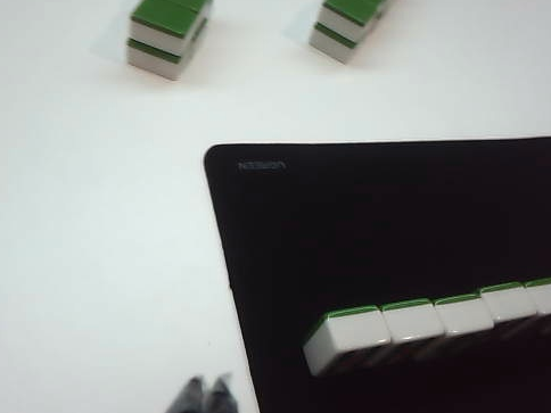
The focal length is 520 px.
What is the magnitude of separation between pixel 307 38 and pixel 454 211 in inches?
8.57

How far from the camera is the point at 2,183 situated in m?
0.318

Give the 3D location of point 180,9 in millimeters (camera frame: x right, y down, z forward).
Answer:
(-74, -154, 397)

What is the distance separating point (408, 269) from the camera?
1.172 ft

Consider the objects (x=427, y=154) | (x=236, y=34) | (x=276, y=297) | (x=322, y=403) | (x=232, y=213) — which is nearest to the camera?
(x=322, y=403)

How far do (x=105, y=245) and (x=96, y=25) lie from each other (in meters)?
0.217

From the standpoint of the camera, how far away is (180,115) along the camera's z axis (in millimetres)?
392

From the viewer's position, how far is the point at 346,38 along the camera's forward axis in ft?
1.535

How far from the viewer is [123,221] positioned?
0.325m

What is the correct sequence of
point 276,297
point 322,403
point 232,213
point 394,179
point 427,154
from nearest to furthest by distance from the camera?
point 322,403
point 276,297
point 232,213
point 394,179
point 427,154

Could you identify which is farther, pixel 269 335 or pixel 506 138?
pixel 506 138

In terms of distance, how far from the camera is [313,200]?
1.218ft

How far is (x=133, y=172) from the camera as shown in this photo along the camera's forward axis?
0.349 meters

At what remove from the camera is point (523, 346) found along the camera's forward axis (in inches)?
13.56

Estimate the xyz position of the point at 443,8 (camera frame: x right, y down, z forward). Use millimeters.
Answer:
(191, -226, 596)

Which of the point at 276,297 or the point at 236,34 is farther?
the point at 236,34

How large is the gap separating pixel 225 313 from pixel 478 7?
0.509 metres

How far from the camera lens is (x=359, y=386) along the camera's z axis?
11.77 inches

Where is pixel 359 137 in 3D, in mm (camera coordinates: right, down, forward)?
(69, -58, 430)

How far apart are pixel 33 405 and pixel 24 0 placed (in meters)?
0.334

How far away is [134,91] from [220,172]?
100 millimetres

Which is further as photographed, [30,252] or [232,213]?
[232,213]

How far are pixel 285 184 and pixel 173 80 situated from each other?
0.429ft
